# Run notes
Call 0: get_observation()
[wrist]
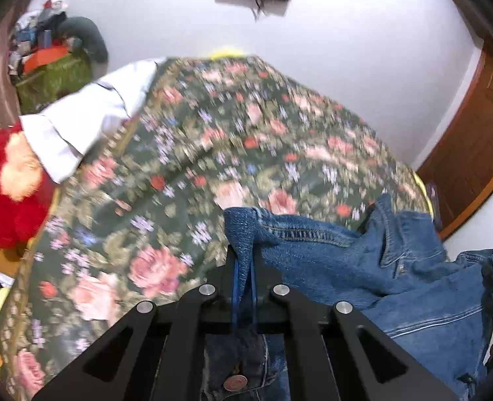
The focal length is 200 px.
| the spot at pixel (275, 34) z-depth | 92.2 cm |
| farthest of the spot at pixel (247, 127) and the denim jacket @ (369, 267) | the spot at pixel (247, 127) |
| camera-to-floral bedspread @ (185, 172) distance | 27.7 cm |
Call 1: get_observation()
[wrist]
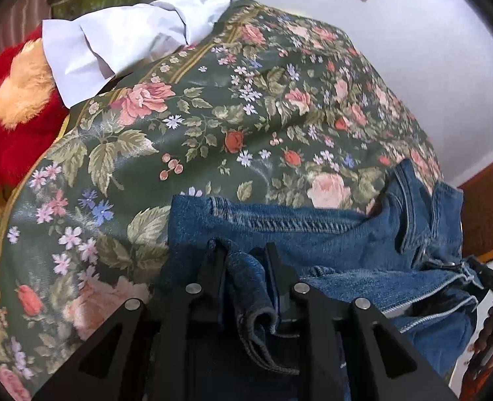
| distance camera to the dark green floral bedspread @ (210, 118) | 14.7 cm |
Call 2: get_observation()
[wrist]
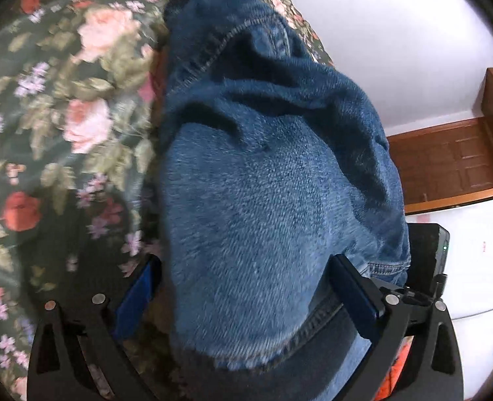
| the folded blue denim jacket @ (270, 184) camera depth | 8.2 cm |
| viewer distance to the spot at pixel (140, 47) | 8.7 cm |
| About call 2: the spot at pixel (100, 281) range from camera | 8.9 cm |
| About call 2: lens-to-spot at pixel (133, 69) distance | 9.1 cm |
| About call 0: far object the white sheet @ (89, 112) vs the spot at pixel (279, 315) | the white sheet @ (89, 112) |
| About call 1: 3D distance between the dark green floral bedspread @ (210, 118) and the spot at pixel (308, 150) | 10.6 cm |
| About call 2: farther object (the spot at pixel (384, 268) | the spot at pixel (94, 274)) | the spot at pixel (384, 268) |
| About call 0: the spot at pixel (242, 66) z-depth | 47.6 cm |
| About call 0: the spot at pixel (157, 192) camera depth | 24.6 cm |
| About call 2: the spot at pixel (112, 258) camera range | 9.6 cm |
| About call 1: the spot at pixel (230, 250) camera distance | 11.0 cm |
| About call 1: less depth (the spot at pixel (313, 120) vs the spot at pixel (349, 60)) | the spot at pixel (313, 120) |
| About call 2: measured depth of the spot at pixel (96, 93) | 8.1 cm |
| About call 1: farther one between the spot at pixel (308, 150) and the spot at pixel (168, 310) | the spot at pixel (308, 150) |
